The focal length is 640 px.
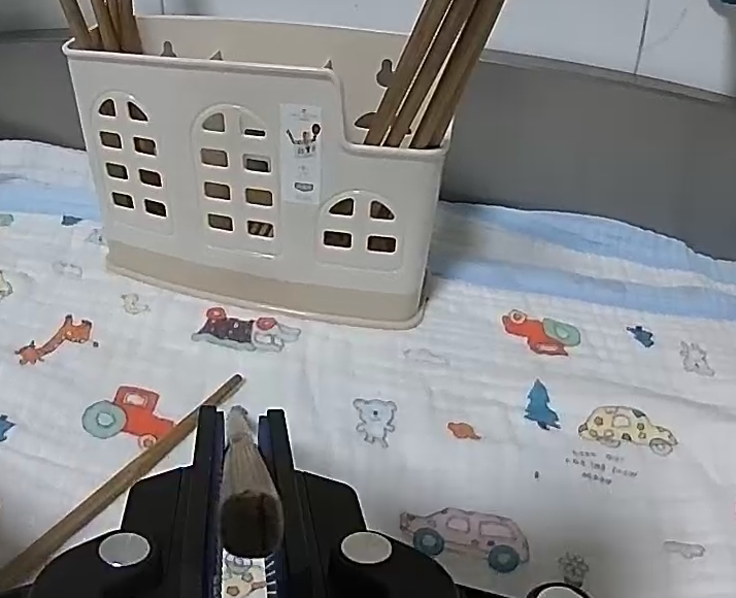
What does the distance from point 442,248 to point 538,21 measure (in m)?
0.164

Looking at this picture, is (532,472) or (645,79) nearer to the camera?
(532,472)

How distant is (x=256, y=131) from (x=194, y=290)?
0.114 metres

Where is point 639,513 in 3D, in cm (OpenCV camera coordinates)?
(13.0, 9.8, 26.4)

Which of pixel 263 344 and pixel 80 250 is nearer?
pixel 263 344

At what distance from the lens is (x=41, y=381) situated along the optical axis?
0.952 ft

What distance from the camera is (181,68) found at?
10.43 inches

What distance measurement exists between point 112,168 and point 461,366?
215mm

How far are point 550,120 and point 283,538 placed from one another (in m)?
0.369

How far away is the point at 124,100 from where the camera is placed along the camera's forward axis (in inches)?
11.21

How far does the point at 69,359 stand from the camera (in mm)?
305

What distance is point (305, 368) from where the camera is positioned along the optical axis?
1.043 feet

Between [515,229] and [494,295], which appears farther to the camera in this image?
[515,229]

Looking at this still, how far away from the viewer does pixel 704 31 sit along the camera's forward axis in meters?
0.364

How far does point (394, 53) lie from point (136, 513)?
0.903 ft

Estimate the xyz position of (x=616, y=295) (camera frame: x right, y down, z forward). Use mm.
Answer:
(162, -1, 387)

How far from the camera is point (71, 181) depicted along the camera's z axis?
0.420 metres

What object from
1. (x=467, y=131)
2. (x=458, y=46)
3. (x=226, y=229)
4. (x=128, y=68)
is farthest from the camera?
(x=467, y=131)

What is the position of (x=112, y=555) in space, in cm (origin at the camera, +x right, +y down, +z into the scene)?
(-3.1, 3.3, 7.1)

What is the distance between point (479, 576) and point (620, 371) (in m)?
0.151

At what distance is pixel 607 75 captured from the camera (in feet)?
1.243

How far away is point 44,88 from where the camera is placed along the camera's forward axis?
0.405 m

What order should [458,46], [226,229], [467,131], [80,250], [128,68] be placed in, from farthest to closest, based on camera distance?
[467,131]
[80,250]
[226,229]
[128,68]
[458,46]
